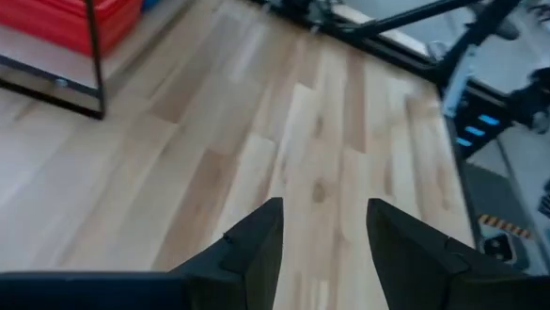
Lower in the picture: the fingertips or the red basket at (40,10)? the fingertips
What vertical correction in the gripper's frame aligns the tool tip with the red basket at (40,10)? 9.0 cm up
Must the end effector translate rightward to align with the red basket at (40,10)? no
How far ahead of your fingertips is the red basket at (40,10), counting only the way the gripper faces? 21.5 cm
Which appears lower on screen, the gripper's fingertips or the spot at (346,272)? the spot at (346,272)
